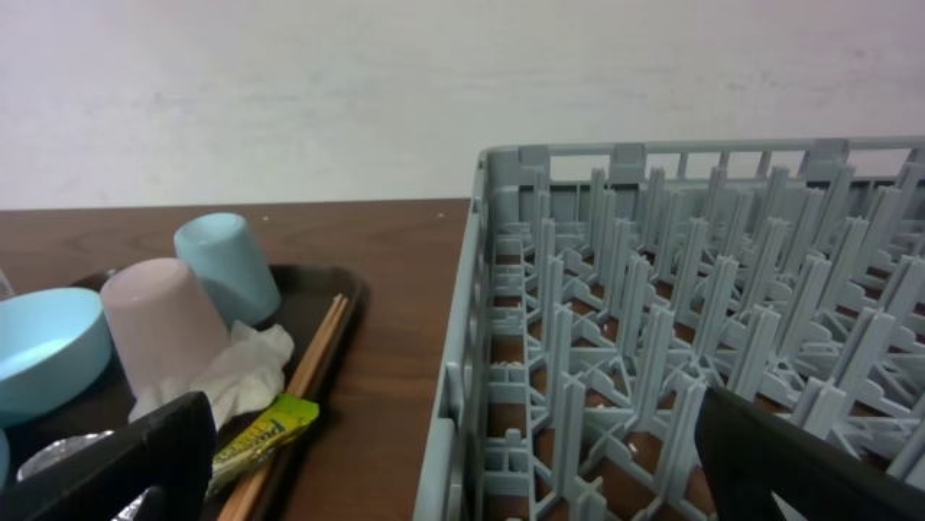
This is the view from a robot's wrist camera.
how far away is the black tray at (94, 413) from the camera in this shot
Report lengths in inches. about 12.8 inches
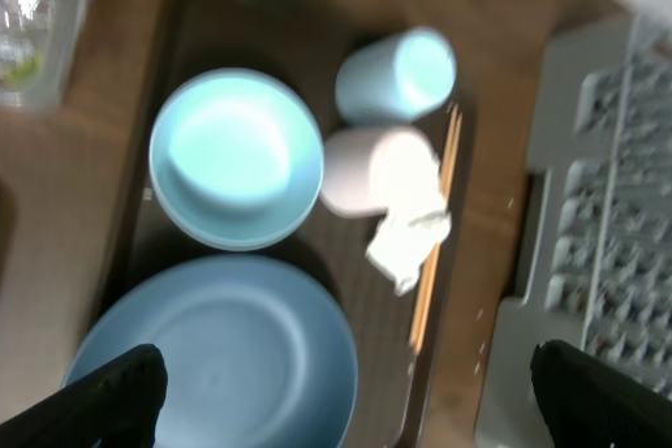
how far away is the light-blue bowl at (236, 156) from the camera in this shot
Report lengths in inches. about 13.2 inches
